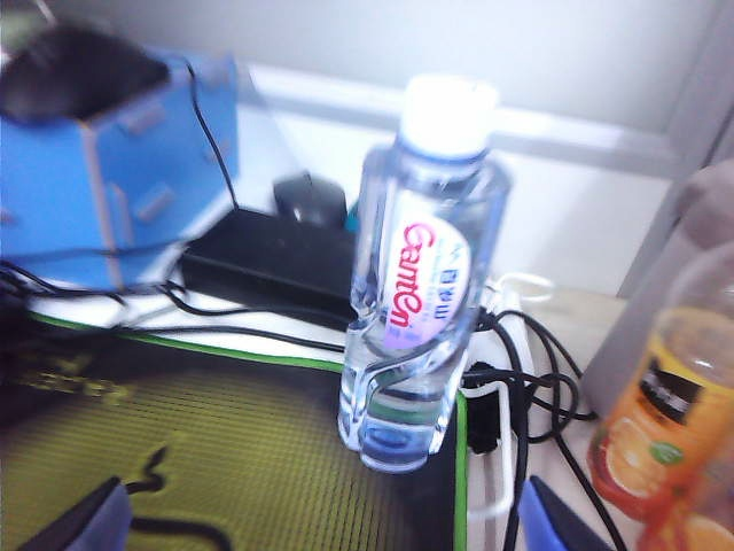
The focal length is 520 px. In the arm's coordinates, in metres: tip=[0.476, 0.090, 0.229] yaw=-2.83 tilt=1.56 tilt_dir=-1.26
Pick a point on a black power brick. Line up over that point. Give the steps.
Black power brick: at (270, 258)
Where the gripper would land: below the image
Gap right in the image ~ -0.056 m
Gap up in the image ~ 0.243 m
Image right, in the arm's axes = (cos(yaw), sin(yaw)) = (cos(-2.83), sin(-2.83)) = (-0.952, -0.307)
Image up, in the arm's axes = (-sin(yaw), cos(yaw)) = (0.307, -0.952)
Move = gap right * image right + gap up * image up = -0.056 * (-0.952, -0.307) + 0.243 * (0.307, -0.952) = (0.128, -0.214) m
New position = tip + move = (0.476, 0.090) + (0.128, -0.214) = (0.604, -0.124) m
Length of the move = sqrt(0.128**2 + (-0.214)**2) = 0.249 m
Lined up already (within 0.02 m)? 0.249 >= 0.02, so no
